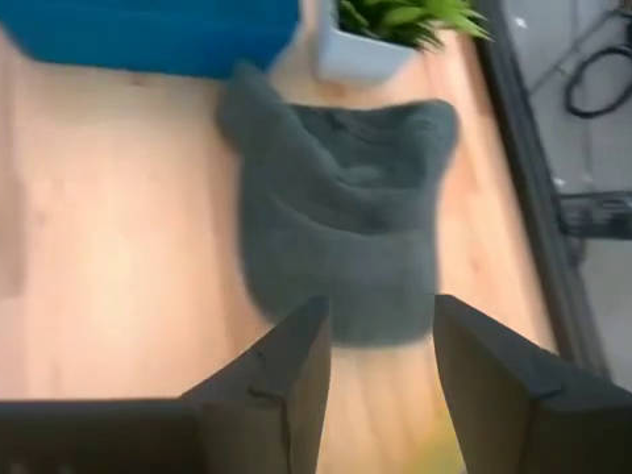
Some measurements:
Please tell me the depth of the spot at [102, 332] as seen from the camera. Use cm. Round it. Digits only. 26
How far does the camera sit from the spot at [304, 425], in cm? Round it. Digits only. 7
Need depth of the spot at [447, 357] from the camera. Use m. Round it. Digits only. 0.09
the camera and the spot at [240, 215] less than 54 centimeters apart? Yes.
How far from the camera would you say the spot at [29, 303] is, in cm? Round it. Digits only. 26
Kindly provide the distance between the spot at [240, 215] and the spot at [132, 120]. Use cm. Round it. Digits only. 10
